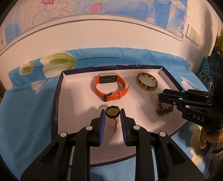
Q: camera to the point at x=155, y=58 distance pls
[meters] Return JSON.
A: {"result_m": 0.303}
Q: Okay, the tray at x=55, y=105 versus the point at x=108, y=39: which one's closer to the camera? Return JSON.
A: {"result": "tray at x=55, y=105"}
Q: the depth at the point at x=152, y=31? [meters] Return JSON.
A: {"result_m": 0.237}
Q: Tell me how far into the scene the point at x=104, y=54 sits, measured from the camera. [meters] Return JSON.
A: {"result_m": 0.246}
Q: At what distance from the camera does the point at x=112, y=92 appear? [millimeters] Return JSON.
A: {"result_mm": 181}
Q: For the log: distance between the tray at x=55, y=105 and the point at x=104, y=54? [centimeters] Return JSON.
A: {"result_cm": 19.8}
